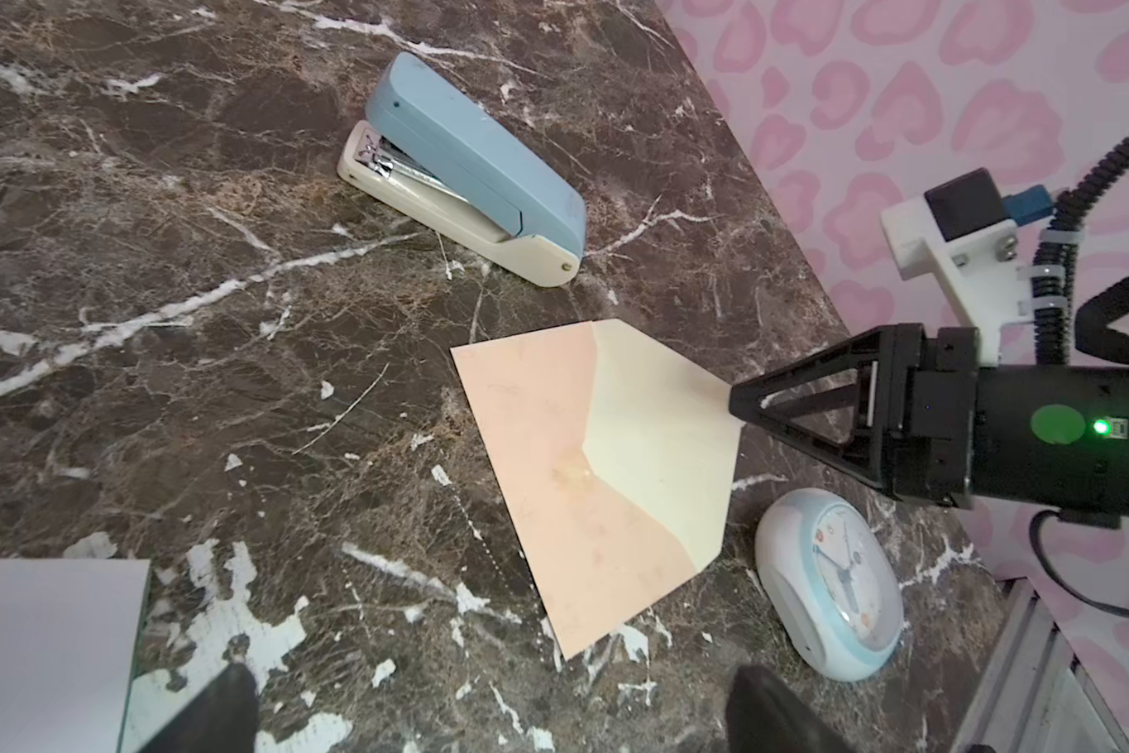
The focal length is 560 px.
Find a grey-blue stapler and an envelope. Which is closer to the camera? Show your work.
Grey-blue stapler: at (431, 154), depth ≈ 29.6 cm
Envelope: at (607, 426), depth ≈ 34.4 cm
Compare the depths: 29.6 < 34.4
Closer: grey-blue stapler
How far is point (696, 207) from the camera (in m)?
0.50
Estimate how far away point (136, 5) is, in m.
0.30
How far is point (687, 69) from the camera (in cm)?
59.8
